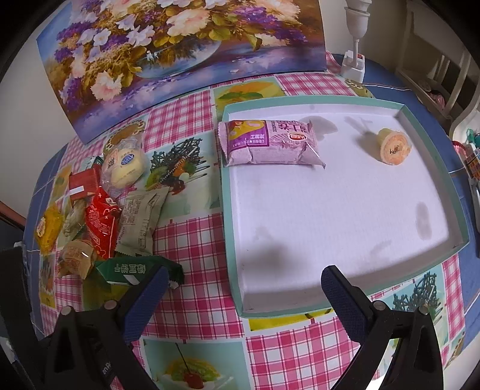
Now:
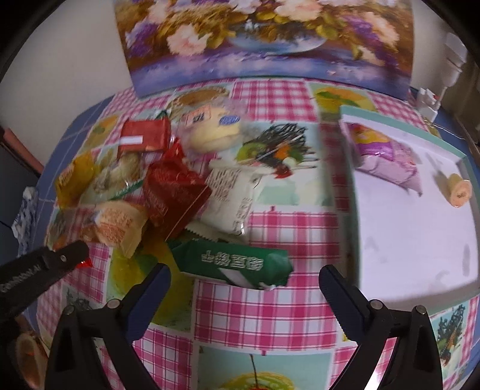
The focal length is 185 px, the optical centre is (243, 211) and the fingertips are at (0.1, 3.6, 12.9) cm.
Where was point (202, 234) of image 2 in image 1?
[125, 252]
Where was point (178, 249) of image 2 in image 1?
[101, 266]
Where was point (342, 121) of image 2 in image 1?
[222, 122]
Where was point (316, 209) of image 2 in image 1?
[205, 212]
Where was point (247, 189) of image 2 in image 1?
[146, 211]
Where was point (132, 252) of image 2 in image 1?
[85, 275]
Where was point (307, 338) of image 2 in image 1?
[215, 328]
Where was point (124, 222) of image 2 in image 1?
[78, 254]
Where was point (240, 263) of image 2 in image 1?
[133, 269]
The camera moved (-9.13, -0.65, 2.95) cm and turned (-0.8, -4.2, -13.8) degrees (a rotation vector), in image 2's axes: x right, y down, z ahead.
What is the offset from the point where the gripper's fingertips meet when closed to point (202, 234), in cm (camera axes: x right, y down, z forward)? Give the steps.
Same point in image 1: (125, 252)
Lens distortion: too large to triangulate
Depth ≈ 15.3 cm
Right of the camera = (x - centre x) · depth / focal length = (202 - 243) · 15.3 / 185 = -3.4 cm
Down from the camera = (y - centre y) · depth / focal length = (234 - 211) · 15.3 / 185 = 1.9 cm
Offset = (right, down, depth) - fingertips = (-3.4, 1.9, 15.3) - (0.1, 3.6, 12.9) = (-3.5, -1.7, 2.4) cm
If I closed now, would that point be between the fingertips? no
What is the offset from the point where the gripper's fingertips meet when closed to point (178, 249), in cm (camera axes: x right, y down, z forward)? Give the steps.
Same point in image 1: (101, 266)
Lens distortion: too large to triangulate
Depth ≈ 11.6 cm
Right of the camera ≈ -4.3 cm
Down from the camera ≈ 2.5 cm
Offset = (right, down, depth) - fingertips = (-4.3, 2.5, 11.6) - (0.1, 3.6, 12.9) = (-4.4, -1.1, -1.3) cm
If I closed now, would that point be between the fingertips? maybe
